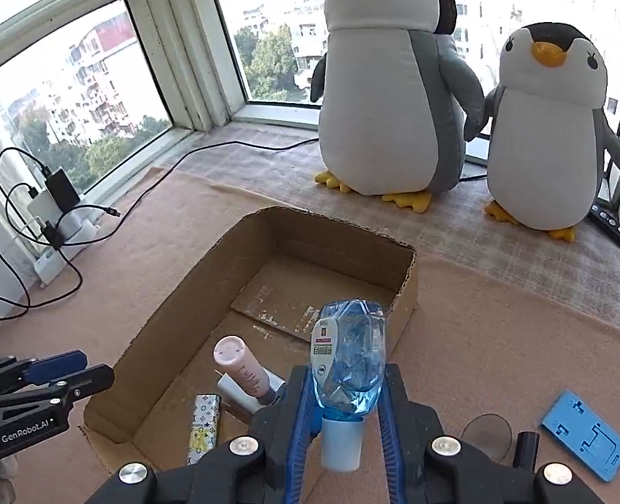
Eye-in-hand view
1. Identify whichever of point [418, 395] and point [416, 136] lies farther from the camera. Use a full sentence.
As for point [418, 395] and point [416, 136], the farther away is point [416, 136].
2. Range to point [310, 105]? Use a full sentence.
Point [310, 105] lies at roughly 60.0 centimeters from the camera.
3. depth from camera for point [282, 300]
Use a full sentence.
The estimated depth of point [282, 300] from the camera is 33.8 centimeters.
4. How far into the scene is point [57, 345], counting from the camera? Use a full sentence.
The depth of point [57, 345] is 37.9 centimeters.
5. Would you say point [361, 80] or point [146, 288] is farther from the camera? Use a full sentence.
Ranking point [361, 80] and point [146, 288] by depth, the farther comes out as point [146, 288].
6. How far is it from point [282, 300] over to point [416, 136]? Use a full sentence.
The 3D distance between point [282, 300] and point [416, 136] comes to 21.0 centimeters.
